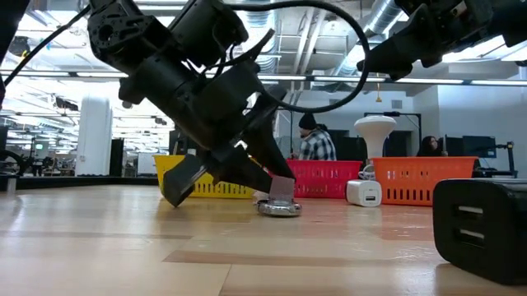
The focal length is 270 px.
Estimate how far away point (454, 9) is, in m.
0.279
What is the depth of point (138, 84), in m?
0.288
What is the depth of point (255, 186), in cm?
28.5
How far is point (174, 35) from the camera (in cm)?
27.9
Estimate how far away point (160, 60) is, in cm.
28.3
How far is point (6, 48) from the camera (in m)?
0.384
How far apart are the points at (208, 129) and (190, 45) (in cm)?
9.3
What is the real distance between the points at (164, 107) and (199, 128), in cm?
5.2
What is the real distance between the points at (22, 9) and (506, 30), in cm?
65.2
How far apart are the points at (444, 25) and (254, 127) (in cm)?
23.8
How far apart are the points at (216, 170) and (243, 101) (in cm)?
7.5
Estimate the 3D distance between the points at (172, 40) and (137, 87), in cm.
6.3
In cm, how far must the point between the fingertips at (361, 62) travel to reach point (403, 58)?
4.9
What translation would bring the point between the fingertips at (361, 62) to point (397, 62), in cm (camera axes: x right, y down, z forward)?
5.7, -0.5, 2.0
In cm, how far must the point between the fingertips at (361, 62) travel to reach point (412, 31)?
6.5
